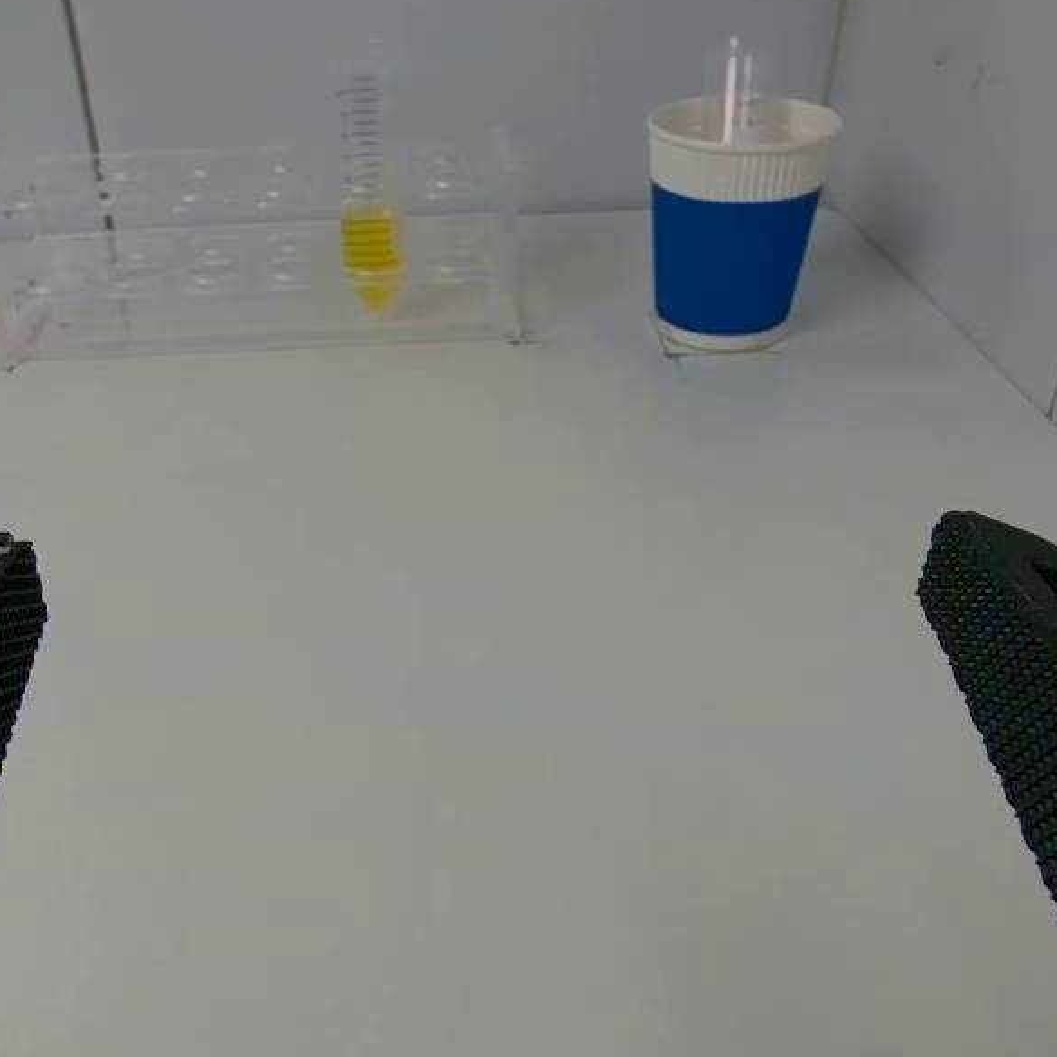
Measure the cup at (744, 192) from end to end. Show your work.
Physical size: about 10.5 cm
Edges: (744, 103), (744, 349)
Size in the image = 349 - 103 = 246 px
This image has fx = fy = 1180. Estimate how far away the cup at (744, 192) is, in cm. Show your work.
Distance from the camera = focal length * physical size / size in the image = 1180 * 10.5 / 246 = 50.4 cm
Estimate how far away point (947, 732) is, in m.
0.317
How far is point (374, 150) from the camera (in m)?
0.643
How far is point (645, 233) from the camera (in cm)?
63.6
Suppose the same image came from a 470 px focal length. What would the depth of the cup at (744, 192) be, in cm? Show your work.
Distance from the camera = focal length * physical size / size in the image = 470 * 10.5 / 246 = 20.1 cm
